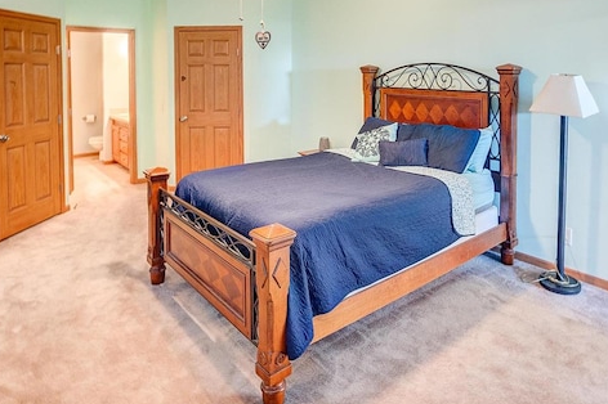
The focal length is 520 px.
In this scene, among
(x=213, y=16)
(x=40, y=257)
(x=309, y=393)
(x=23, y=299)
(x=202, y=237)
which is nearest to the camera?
(x=309, y=393)

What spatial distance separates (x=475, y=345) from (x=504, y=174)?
61.8 inches

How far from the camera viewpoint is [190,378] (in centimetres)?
263

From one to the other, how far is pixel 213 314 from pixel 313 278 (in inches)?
42.2

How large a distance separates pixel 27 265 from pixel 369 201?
2856 millimetres

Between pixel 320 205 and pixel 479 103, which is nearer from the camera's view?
pixel 320 205

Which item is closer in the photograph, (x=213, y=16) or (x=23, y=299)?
(x=23, y=299)

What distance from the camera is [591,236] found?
356 centimetres

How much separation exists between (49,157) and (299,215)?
12.3ft

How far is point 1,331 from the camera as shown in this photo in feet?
10.3

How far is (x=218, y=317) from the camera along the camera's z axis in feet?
10.7

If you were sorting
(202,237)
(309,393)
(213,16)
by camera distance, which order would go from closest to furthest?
(309,393)
(202,237)
(213,16)

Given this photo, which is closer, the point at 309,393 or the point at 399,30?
the point at 309,393

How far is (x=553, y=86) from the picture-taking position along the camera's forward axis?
3.26m

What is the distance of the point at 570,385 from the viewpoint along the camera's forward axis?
96.6 inches

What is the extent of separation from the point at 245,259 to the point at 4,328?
163cm

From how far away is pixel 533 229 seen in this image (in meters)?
3.96

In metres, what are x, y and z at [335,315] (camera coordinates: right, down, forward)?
(0.17, 0.59, 2.68)

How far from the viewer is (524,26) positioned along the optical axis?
3.80 meters

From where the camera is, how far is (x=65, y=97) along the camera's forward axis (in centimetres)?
565

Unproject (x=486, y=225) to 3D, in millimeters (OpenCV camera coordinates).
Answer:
(1386, 181, 3829)

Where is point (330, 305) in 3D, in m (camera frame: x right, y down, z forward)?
(0.13, 0.51, 2.55)

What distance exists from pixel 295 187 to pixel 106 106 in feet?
22.0
